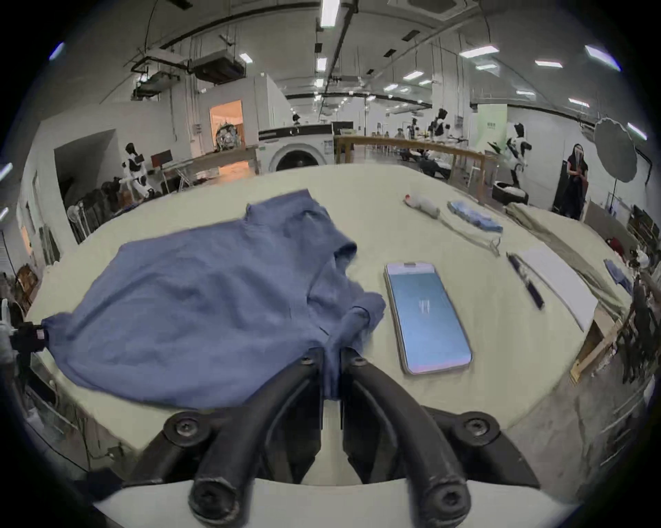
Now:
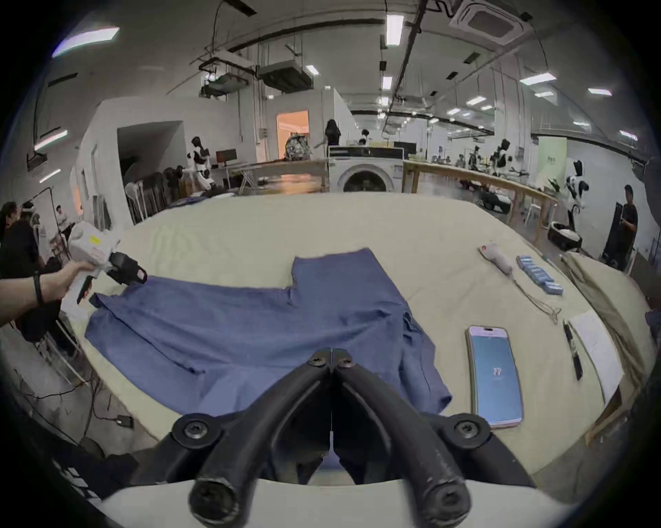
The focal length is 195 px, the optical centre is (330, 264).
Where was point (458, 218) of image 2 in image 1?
[385, 178]
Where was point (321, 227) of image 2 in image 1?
[243, 204]
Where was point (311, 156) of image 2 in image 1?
[241, 144]
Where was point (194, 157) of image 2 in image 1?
[129, 165]
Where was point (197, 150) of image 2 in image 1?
[132, 157]
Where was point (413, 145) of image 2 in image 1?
[350, 124]
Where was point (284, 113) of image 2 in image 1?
[217, 105]
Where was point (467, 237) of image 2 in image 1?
[393, 192]
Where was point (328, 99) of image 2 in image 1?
[262, 86]
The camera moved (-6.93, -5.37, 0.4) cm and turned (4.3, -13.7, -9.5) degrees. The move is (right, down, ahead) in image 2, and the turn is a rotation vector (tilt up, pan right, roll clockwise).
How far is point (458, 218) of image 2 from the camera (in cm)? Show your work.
Match in image 1: (385, 178)
Lens distortion: too large to triangulate
Estimated depth ~ 65.6 cm
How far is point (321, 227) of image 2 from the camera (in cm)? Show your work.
Match in image 1: (243, 204)
Lens distortion: too large to triangulate
Estimated depth ~ 58.1 cm
